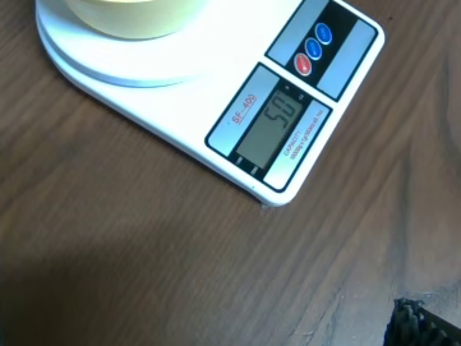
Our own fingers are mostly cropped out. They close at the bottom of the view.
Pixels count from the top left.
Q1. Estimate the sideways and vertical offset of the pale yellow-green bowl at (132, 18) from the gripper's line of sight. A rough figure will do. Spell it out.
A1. left thirty-two millimetres and up fifty-four millimetres

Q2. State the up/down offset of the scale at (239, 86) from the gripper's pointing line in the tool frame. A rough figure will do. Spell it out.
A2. up fourteen millimetres

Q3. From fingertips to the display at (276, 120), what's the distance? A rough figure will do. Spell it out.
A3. one hundred seventy-nine millimetres

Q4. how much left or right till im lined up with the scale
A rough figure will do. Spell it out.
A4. right twenty-seven millimetres

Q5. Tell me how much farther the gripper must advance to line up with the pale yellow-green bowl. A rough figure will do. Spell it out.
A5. one hundred sixty-one millimetres

